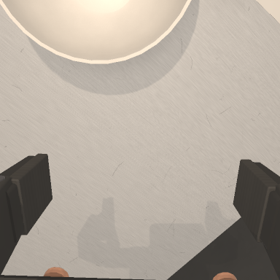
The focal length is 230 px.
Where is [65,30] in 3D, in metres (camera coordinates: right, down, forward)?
(-0.078, -0.114, 0.241)

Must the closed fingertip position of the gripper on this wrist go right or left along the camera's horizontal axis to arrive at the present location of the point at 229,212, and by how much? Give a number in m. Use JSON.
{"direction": "right", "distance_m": 0.132}

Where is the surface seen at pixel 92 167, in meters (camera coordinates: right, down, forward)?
(-0.065, 0.038, 0.314)

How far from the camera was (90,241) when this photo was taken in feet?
1.153

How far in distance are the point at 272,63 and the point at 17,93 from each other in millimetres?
313

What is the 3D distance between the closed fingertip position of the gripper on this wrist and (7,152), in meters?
0.256

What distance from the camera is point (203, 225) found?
13.66 inches

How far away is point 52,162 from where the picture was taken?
310 mm

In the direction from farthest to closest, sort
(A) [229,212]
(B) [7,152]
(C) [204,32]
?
(A) [229,212] > (B) [7,152] > (C) [204,32]

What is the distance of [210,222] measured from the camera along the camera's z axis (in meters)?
0.345

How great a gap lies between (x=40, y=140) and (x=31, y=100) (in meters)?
0.052

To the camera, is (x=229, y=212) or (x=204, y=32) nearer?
(x=204, y=32)

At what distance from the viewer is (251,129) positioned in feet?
0.991

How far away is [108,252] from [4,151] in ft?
0.702

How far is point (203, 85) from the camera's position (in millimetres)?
283

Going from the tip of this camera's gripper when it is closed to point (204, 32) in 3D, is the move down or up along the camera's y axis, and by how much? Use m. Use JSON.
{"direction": "up", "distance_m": 0.146}

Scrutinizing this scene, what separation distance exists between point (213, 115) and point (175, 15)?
0.133m

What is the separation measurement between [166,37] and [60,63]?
129mm

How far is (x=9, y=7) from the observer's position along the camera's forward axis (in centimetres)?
19.8

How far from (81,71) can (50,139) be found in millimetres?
98

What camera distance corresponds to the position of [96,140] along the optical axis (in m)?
0.303

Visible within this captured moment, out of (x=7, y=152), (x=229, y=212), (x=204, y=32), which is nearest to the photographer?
(x=204, y=32)

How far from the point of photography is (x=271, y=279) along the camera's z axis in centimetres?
45.7

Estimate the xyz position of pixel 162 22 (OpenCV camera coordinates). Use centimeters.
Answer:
(2.2, -11.6, 22.7)

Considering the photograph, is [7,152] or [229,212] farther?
[229,212]
